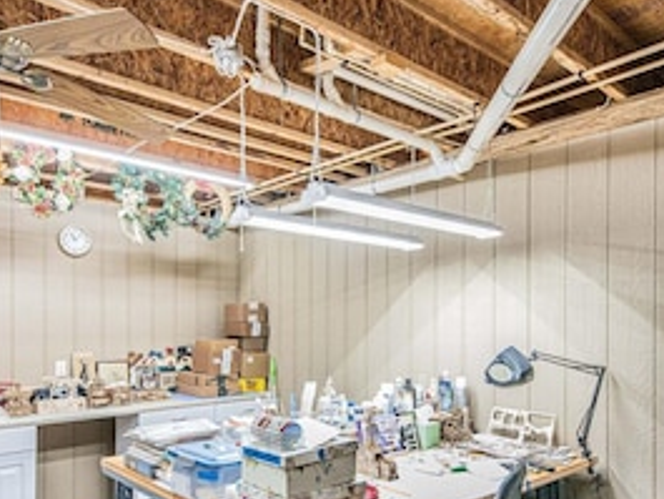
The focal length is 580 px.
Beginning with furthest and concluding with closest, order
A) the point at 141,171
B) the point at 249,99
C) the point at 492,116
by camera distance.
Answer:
the point at 141,171, the point at 249,99, the point at 492,116

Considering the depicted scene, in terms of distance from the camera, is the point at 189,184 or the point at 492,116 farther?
the point at 189,184

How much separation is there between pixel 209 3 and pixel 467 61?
1.28 metres

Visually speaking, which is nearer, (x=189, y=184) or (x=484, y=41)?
(x=484, y=41)

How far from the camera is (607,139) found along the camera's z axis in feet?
10.5

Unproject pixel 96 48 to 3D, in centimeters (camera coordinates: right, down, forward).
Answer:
(-73, -60, 185)

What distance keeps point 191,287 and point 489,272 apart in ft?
9.85

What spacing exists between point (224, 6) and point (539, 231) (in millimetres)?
2099

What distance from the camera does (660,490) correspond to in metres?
2.77

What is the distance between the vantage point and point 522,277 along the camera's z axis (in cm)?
349

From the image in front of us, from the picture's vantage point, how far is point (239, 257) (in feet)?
19.3

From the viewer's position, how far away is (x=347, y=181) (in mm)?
4679

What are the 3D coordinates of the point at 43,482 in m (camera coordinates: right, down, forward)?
(-2.29, 1.87, 4.29)

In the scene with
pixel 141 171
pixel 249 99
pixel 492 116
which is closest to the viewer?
pixel 492 116

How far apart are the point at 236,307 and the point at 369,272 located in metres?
1.64

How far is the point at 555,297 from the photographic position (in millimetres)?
3316

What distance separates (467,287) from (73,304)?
3.18m

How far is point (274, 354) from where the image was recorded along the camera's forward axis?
17.7ft

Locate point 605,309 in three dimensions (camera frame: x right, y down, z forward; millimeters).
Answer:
(1443, 350, 3089)

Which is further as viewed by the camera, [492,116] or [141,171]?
[141,171]

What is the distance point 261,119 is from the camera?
341cm

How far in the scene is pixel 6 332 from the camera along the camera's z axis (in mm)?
4323

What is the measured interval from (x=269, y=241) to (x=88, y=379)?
6.75 ft
